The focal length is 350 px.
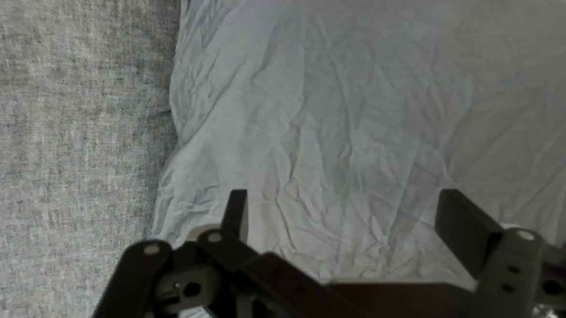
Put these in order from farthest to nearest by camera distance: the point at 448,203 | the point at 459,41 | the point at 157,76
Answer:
the point at 157,76 > the point at 459,41 > the point at 448,203

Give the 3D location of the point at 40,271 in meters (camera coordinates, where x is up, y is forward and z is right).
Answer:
(-0.110, 0.337, -0.236)

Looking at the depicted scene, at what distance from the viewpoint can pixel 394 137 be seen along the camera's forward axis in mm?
253

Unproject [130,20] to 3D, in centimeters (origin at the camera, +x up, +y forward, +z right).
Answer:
(11.7, 29.6, -12.9)

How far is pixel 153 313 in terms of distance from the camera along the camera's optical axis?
0.088m

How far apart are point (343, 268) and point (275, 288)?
21.1 centimetres

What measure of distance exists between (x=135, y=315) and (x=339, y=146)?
0.196 m

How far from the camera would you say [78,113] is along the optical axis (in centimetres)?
30.4

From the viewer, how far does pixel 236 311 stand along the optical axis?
99 millimetres

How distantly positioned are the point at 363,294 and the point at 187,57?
0.246 m

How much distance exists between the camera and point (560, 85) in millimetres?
251

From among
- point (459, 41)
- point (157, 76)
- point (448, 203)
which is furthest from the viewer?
point (157, 76)

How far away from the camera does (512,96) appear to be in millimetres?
250

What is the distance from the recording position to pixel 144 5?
29.7cm

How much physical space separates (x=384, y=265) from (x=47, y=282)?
1.059ft

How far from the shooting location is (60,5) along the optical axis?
27.1 cm

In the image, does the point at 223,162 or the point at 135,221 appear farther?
the point at 135,221

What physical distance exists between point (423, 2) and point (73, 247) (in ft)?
1.219

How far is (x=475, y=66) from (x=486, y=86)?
1.6 centimetres

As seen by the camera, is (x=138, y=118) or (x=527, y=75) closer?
(x=527, y=75)

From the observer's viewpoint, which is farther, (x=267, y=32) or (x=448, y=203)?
(x=267, y=32)

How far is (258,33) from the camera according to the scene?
24.4cm

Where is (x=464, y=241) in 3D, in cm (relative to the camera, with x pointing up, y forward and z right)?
(-3.2, 13.8, 7.1)
